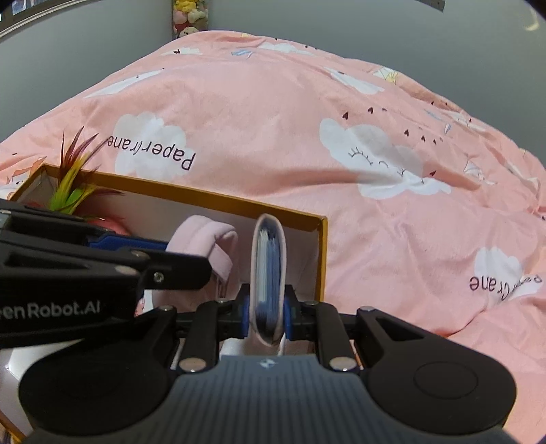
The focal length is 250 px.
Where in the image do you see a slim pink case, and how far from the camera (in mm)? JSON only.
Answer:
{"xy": [268, 260], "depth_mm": 129}

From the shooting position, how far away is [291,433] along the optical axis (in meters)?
0.03

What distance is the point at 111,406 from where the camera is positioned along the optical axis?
0.112ft

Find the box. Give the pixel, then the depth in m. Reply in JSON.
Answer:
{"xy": [239, 202], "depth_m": 0.182}

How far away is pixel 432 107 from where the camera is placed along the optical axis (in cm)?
56.0

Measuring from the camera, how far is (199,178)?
313 mm

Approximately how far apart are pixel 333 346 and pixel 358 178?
0.31 m

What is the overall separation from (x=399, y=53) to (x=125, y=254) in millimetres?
1810

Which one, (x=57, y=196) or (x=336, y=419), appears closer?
(x=336, y=419)

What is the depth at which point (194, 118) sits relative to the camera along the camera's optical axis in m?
0.32

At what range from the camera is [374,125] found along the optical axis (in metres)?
0.37

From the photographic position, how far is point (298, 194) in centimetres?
31.2

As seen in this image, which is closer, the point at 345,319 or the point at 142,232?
the point at 345,319

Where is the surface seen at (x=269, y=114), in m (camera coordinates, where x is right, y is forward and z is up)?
(0.000, 0.331, 0.160)

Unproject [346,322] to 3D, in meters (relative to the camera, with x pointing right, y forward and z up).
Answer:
(0.030, 0.091, -0.036)

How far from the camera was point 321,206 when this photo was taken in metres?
0.30

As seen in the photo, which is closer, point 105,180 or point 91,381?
point 91,381

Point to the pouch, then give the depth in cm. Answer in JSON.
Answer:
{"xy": [205, 236], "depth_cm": 14.0}

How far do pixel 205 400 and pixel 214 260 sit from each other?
0.10 m

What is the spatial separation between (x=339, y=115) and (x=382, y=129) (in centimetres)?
7.6
